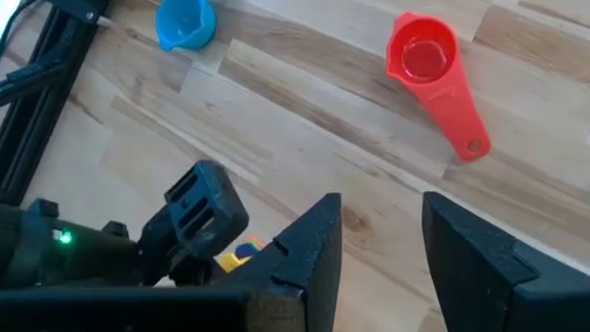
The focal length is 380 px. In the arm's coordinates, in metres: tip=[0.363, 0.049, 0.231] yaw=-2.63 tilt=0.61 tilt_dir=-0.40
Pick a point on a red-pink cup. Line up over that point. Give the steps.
Red-pink cup: pixel (428, 58)
Spot straight below the gripper: (471, 193)
Error right in the image: about -0.034 m
Error up in the image: about 0.122 m
Image right, in the arm's axes = (cos(yaw), sin(yaw)) = (cos(-2.63), sin(-2.63)) = (-0.872, -0.490)
Image up, in the arm's axes = (-sin(yaw), cos(yaw)) = (0.490, -0.872)
Move = error right * image right + error up * image up = -0.034 * (-0.872, -0.490) + 0.122 * (0.490, -0.872) = (0.089, -0.090) m
Goal = tip + move = (0.363, 0.049) + (0.089, -0.090) = (0.452, -0.041) m
Length of the move = sqrt(0.089^2 + (-0.090)^2) = 0.127 m
Lined up already (within 0.02 m)? 0.127 >= 0.02, so no
